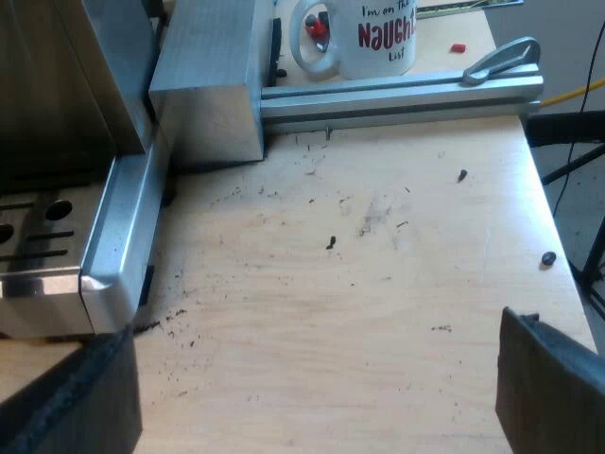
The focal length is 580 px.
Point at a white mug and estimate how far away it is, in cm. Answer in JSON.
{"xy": [372, 32], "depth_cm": 50.2}
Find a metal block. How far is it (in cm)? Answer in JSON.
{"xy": [213, 63], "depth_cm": 45.5}
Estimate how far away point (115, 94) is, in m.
0.40
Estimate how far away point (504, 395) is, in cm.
10.4
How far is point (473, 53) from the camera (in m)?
0.56
